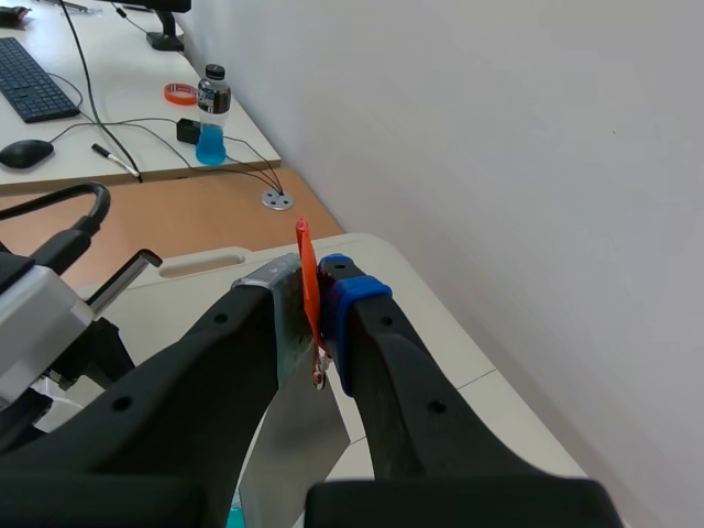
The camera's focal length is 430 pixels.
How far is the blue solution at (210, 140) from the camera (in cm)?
95.7
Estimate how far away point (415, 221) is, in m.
0.793
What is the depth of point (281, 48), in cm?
102.1
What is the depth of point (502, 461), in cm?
5.6
